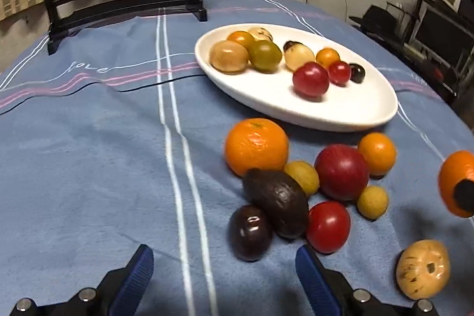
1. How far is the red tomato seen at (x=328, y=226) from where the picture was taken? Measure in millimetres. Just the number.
129
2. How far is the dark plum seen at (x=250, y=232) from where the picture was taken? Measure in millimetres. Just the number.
126
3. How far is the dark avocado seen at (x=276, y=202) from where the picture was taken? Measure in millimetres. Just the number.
125
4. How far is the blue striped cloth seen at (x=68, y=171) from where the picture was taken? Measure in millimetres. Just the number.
168
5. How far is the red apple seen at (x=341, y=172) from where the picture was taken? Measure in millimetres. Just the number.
146
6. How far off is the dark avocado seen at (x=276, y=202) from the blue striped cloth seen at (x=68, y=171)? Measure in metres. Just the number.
0.163
